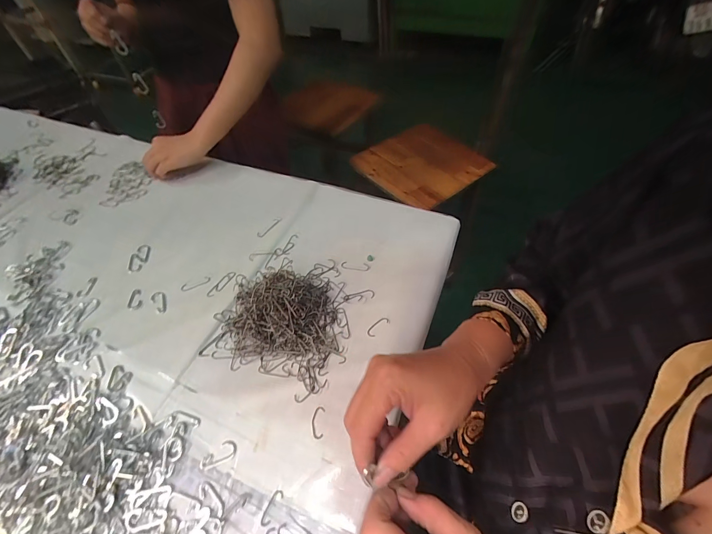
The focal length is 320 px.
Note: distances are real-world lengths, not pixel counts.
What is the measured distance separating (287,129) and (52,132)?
25.67 inches

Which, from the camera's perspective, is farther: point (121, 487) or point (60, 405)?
point (60, 405)

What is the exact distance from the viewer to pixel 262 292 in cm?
42.1

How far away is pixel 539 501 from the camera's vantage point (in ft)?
0.757

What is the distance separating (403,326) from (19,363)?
1.622 feet

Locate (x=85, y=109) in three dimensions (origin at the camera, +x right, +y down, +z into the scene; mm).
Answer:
(-947, -550, 1126)

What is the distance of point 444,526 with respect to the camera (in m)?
0.217

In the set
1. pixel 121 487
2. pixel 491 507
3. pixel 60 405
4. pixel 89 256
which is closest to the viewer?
pixel 491 507

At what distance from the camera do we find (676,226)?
0.556ft

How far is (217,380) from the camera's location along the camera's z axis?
0.393 meters

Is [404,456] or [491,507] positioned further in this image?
[491,507]

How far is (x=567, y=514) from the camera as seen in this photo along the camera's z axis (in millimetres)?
206

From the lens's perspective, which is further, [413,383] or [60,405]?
[60,405]

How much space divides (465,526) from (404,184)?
0.746m

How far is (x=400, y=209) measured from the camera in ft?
1.836

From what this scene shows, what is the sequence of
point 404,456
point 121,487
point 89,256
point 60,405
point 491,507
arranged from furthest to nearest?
point 89,256
point 60,405
point 121,487
point 491,507
point 404,456

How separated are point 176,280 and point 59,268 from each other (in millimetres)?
197

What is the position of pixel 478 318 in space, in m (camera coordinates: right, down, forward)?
(0.109, 0.046, 0.287)

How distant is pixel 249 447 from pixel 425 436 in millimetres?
223

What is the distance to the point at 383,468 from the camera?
217 millimetres

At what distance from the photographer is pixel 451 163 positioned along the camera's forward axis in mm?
981

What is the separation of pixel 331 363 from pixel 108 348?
0.296 meters

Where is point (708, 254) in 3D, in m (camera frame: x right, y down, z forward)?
(0.177, -0.006, 0.162)
